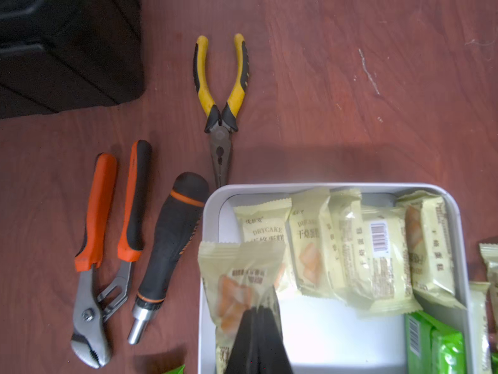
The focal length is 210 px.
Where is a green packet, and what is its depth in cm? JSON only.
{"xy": [435, 343], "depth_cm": 15.4}
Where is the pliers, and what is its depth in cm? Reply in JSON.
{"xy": [220, 128], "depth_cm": 21.5}
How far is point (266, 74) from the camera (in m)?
0.234
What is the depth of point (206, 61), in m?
0.239
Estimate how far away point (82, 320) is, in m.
0.201
